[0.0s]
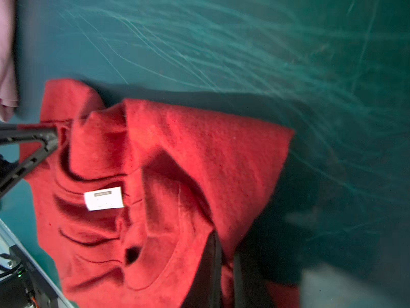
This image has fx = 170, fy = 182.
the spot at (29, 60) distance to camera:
0.224m.
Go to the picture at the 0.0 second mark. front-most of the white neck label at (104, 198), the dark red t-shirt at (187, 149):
The dark red t-shirt.
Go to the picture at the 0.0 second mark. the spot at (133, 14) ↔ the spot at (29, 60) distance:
0.192m.
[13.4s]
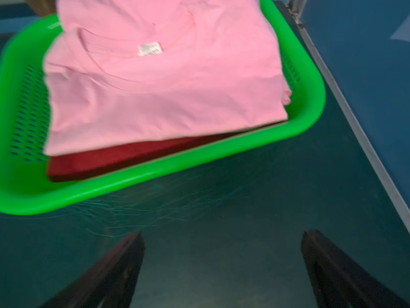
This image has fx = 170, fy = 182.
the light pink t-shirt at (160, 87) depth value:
0.258m.
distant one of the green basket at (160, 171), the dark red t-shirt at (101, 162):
The dark red t-shirt.
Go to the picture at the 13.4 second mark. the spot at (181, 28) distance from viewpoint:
0.268m.
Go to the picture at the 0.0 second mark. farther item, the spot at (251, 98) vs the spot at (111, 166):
The spot at (111, 166).
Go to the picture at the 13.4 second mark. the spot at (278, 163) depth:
0.272m.
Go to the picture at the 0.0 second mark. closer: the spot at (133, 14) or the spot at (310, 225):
The spot at (310, 225).
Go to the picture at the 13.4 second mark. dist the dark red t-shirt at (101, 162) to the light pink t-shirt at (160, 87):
0.124m.
